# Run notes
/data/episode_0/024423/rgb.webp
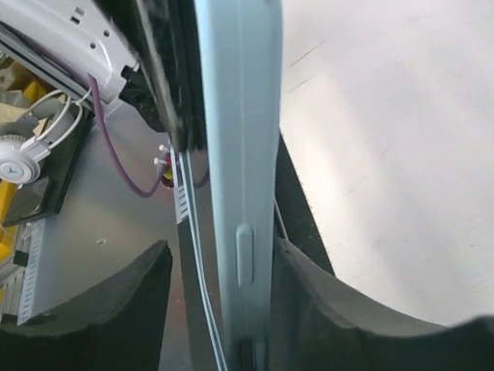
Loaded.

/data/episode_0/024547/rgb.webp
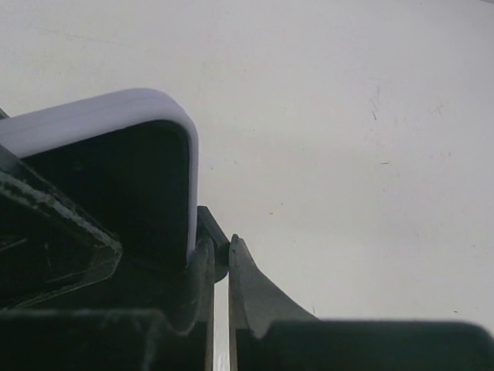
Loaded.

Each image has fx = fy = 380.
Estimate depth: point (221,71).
Approximately 17.9 inches.
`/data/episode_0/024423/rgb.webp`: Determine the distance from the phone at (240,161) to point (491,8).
Best guess: 15.3 inches.
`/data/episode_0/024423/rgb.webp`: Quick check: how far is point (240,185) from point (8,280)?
~30.8 inches
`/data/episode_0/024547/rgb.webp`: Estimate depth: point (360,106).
I'd say 18.9 inches.
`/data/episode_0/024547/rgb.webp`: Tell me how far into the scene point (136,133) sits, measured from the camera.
Around 4.3 inches.
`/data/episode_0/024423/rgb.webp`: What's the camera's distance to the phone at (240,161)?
It's roughly 2.7 inches from the lens.
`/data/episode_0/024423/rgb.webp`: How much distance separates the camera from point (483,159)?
Estimated at 11.6 inches.
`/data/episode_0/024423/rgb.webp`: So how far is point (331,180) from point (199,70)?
11.7 inches
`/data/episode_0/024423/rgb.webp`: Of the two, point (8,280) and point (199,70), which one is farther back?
Point (8,280) is more distant.
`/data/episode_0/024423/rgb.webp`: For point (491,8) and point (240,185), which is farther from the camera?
I'd go with point (491,8).
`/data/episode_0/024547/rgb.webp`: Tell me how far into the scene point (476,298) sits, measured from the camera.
Estimated at 15.5 inches.
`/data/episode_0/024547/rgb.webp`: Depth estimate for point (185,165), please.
It's about 5.0 inches away.
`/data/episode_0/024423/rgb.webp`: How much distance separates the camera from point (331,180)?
Depth: 14.4 inches.
